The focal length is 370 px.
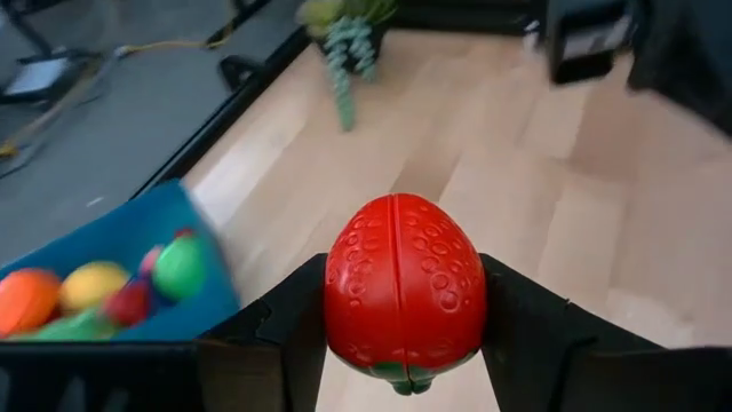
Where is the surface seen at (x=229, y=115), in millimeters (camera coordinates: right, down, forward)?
(-177, -119, 466)

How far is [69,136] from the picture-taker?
7.331 feet

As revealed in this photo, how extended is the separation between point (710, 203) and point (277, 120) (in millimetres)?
425

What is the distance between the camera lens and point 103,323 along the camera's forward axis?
0.267 meters

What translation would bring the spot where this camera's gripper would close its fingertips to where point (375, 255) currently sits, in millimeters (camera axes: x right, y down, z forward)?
(-9, -9, -30)

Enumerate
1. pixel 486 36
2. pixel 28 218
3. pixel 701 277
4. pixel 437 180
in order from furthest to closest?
pixel 28 218 > pixel 486 36 > pixel 437 180 > pixel 701 277

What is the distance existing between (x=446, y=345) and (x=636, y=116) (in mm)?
372

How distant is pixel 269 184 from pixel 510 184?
23.9 centimetres

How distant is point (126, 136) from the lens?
2.090 meters

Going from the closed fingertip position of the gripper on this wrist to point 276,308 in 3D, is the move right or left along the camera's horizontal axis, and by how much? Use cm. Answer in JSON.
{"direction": "left", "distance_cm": 2.8}

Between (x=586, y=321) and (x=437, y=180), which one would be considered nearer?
(x=586, y=321)

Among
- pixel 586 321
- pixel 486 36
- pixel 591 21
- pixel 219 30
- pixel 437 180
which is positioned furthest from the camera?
pixel 219 30

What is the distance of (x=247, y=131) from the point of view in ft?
1.503

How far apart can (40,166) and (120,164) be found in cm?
59.2

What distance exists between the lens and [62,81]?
2.701 metres

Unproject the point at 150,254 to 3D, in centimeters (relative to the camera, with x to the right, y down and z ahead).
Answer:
(-18.4, 3.8, 30.8)

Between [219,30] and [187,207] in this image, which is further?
[219,30]

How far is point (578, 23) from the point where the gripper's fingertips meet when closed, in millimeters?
152

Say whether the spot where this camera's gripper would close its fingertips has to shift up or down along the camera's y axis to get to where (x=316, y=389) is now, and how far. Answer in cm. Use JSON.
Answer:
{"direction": "down", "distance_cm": 2.2}

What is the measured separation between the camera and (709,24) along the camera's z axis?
0.145m

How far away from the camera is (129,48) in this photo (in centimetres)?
286.7

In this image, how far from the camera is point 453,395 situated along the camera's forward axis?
0.236 meters

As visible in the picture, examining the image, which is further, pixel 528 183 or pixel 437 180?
pixel 437 180

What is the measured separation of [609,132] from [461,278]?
338 millimetres

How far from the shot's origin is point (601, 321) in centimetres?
6.8

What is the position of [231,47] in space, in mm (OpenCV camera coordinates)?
(-927, -1089, 2475)

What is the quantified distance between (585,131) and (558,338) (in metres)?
0.341
